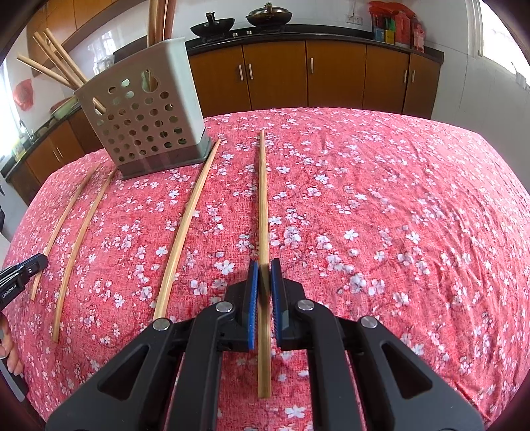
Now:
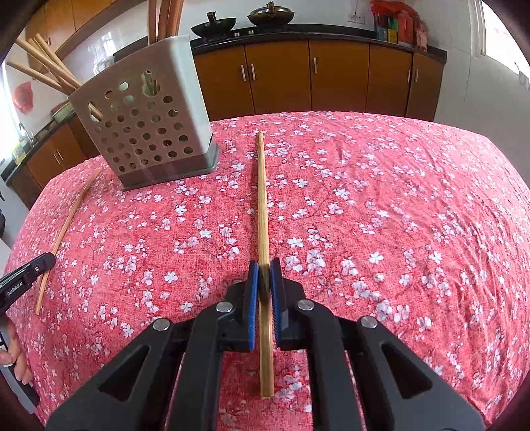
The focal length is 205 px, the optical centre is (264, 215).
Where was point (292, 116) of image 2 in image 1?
[281, 112]
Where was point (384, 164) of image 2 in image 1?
[366, 154]
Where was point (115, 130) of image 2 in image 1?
[116, 122]
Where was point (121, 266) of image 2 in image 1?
[117, 244]
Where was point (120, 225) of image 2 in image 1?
[118, 210]
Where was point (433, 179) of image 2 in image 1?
[415, 168]
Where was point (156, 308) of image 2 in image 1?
[147, 279]
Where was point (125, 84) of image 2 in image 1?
[126, 80]
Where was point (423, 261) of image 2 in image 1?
[400, 239]
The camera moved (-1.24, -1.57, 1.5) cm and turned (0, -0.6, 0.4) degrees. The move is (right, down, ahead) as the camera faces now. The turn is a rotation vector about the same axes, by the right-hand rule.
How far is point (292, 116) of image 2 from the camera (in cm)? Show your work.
In image 1: (281, 112)
Lens distortion: too large to triangulate
Estimated depth ≈ 27.7 cm
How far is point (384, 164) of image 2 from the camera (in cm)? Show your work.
In image 1: (366, 154)
Lens distortion: too large to triangulate
Estimated depth ≈ 19.0 cm
